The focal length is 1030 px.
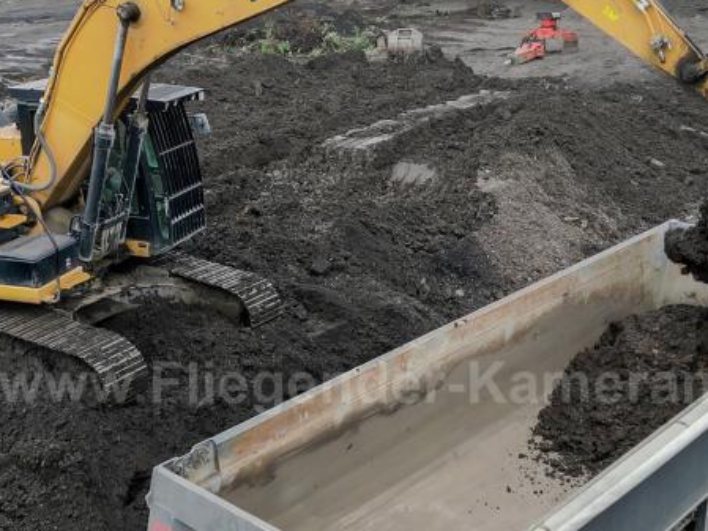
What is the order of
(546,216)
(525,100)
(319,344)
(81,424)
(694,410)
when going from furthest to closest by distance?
1. (525,100)
2. (546,216)
3. (319,344)
4. (81,424)
5. (694,410)

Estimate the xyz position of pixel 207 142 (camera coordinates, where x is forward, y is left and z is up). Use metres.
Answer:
(16.11, 2.25, 1.90)

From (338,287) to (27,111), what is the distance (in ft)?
11.1

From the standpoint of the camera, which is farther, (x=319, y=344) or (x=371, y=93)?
(x=371, y=93)

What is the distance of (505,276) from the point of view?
36.6ft

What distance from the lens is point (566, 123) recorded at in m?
14.6

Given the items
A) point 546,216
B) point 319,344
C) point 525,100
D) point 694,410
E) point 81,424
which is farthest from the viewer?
point 525,100

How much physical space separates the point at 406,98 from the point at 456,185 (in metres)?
5.56

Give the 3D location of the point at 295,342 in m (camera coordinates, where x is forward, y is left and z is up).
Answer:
(9.39, 0.53, -0.71)

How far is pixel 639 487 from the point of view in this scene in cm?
462

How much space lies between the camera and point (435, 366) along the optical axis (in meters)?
6.51

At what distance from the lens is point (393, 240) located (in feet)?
37.6

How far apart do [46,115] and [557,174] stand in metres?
7.05

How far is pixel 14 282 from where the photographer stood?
8.22 m

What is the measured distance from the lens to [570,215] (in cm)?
1259

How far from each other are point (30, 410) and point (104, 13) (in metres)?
3.05

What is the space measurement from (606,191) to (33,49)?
17.6 meters

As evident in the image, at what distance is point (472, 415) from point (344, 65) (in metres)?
15.0

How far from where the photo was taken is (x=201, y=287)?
9.37 m

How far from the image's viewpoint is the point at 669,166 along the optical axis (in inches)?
577

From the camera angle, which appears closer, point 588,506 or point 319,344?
point 588,506

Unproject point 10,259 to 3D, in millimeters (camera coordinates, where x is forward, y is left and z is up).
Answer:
(8125, 2651, 45)

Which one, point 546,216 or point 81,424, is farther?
point 546,216
